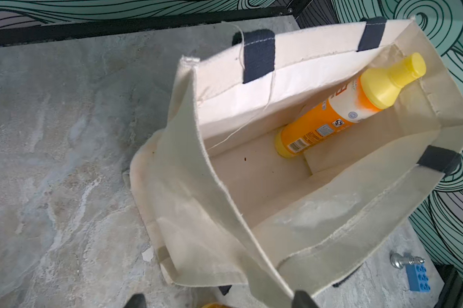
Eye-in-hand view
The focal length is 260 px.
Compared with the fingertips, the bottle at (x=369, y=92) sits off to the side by 0.189 m right.
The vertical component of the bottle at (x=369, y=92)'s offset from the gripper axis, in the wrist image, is 0.009 m up.
